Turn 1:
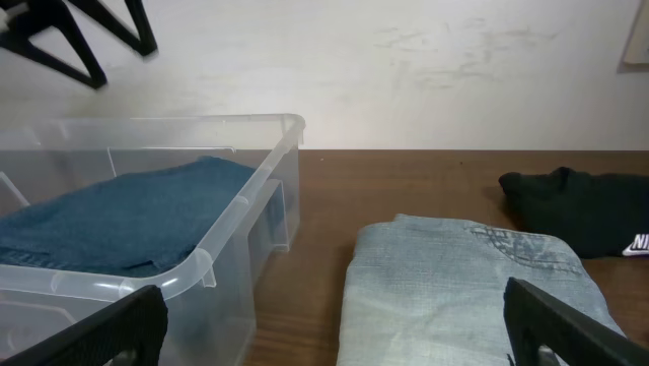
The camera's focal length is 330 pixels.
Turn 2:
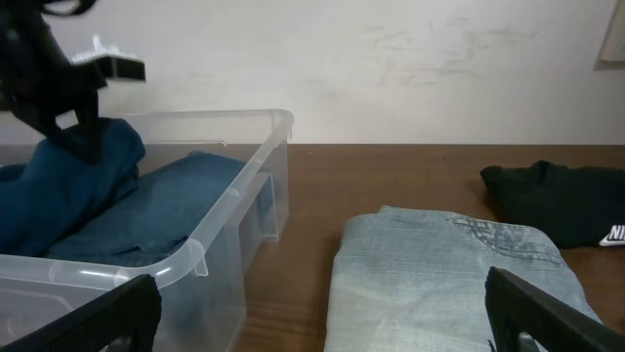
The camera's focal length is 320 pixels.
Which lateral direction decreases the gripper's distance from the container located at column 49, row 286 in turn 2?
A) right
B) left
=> B
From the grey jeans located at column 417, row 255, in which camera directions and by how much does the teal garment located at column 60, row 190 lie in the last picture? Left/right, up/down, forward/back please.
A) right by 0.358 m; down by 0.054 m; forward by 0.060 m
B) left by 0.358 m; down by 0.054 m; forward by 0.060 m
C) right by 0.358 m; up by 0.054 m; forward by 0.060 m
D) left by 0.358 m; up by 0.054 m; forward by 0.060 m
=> D
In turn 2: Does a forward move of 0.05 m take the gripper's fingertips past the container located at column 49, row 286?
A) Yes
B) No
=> B
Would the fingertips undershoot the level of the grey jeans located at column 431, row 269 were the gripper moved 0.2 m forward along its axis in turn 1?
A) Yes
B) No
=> B
